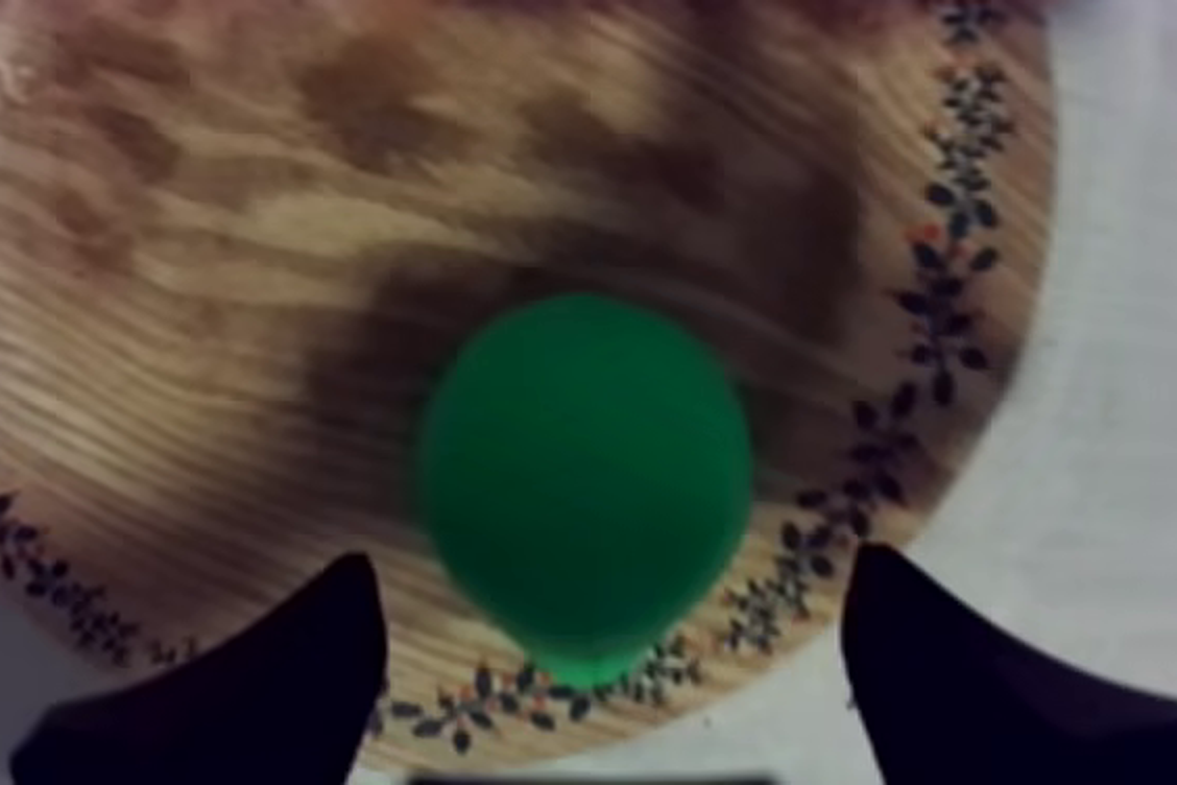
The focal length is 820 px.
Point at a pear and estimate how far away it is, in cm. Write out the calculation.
Pixel: (581, 479)
Endpoints: (457, 352), (708, 588)
Size in pixels = √((708 − 457)² + (588 − 352)²) = 345 px
True size ≈ 5.8 cm
Depth = focal length × true size / size in pixels = 820 × 5.8 / 345 = 13.8 cm
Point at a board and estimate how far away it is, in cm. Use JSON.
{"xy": [195, 251], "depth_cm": 15.3}
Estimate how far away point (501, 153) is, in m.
0.154
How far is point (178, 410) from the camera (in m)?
0.164
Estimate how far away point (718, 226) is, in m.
0.162
